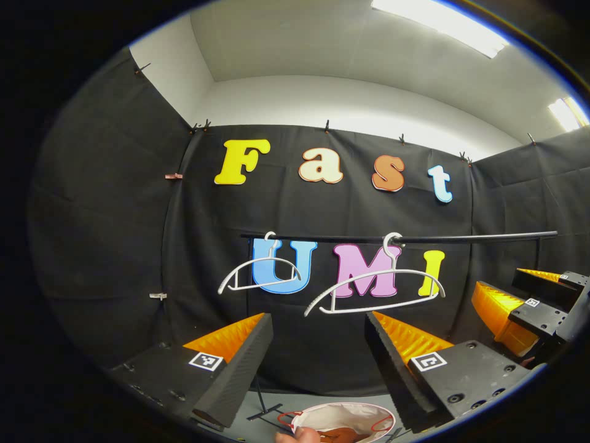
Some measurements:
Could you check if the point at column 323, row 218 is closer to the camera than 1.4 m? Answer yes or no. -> Yes.
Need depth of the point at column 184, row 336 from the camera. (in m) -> About 0.805 m.
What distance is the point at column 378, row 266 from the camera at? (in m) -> About 0.856 m.
